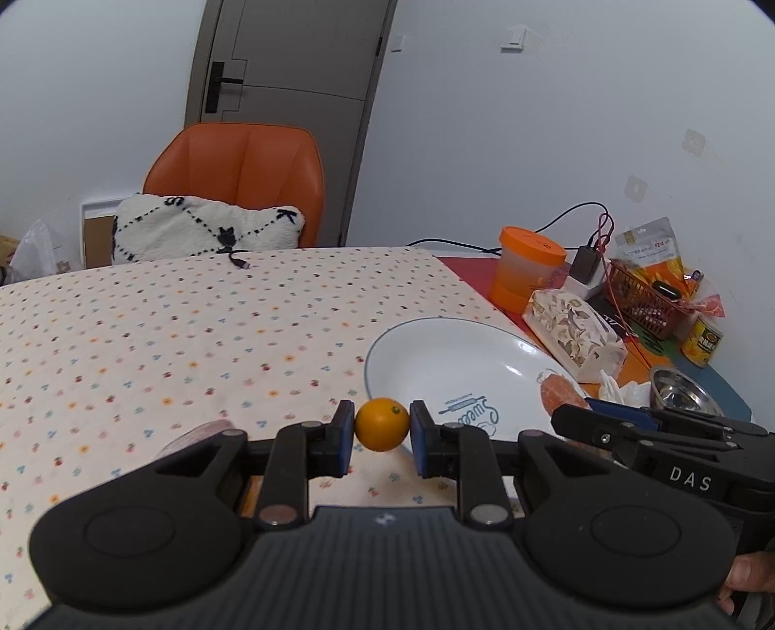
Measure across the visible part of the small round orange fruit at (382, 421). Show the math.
True span ≈ 2.2 cm
Endpoints: (382, 398), (382, 451)
Span in the image = 451 - 398 = 53 px
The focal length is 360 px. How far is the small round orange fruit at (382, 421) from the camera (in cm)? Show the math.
Depth = focal length × true span / span in the image = 360 × 2.2 / 53 = 14.9 cm
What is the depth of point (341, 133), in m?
1.598
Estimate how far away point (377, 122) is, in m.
1.553
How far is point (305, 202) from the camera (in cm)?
80.2
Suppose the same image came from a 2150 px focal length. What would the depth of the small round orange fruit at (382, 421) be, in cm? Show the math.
Depth = focal length × true span / span in the image = 2150 × 2.2 / 53 = 89.2 cm
